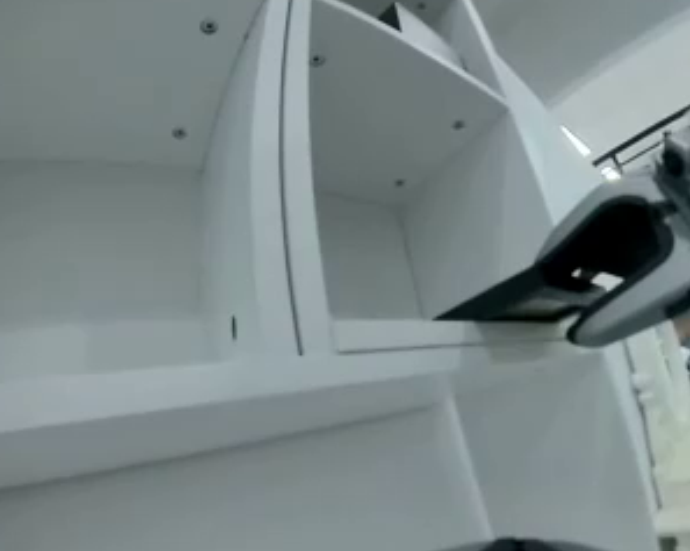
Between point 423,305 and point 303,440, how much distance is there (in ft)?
0.837

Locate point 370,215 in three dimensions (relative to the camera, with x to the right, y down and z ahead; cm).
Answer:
(3.7, -9.2, 56.3)

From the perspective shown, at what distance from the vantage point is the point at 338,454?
0.375 m

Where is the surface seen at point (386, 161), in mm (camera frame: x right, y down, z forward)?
(51, -158, 504)

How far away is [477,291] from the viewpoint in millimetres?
420

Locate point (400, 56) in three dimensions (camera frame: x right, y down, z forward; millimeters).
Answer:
(41, -230, 363)

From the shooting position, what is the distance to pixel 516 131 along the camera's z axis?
396mm

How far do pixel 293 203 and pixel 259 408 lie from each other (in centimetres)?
10.1

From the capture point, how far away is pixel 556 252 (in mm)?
214

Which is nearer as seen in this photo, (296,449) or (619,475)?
(619,475)

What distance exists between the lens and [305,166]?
0.680ft

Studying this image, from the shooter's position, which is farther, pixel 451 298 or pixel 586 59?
pixel 586 59

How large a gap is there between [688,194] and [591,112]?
16.709ft

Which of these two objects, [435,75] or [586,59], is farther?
[586,59]

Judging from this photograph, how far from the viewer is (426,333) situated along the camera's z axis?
189 mm

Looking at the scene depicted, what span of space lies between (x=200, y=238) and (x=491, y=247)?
0.333 m

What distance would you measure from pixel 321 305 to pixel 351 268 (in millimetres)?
336

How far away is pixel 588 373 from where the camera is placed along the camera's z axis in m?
0.280

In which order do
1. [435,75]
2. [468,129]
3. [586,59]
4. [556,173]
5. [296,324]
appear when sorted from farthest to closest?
[586,59]
[556,173]
[468,129]
[435,75]
[296,324]

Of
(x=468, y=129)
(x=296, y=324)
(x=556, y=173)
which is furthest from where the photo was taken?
(x=556, y=173)

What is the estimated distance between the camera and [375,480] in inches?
14.69

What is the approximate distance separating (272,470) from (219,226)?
0.778 ft

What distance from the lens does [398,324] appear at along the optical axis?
0.186m
